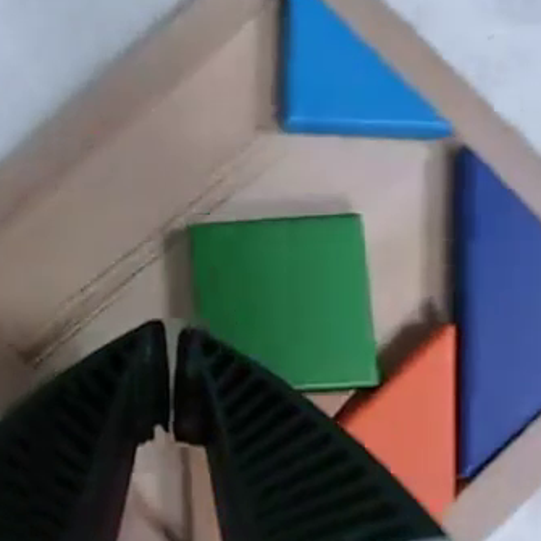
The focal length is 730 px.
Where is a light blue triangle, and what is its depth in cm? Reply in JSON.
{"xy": [341, 63], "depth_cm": 16.7}
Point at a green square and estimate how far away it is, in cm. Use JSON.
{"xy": [280, 294], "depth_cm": 15.7}
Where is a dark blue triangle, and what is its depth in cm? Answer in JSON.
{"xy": [517, 309], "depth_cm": 15.6}
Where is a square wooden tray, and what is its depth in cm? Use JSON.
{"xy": [65, 152], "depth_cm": 17.2}
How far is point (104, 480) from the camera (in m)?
0.102
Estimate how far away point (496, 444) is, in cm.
15.2
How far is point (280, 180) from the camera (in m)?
0.170
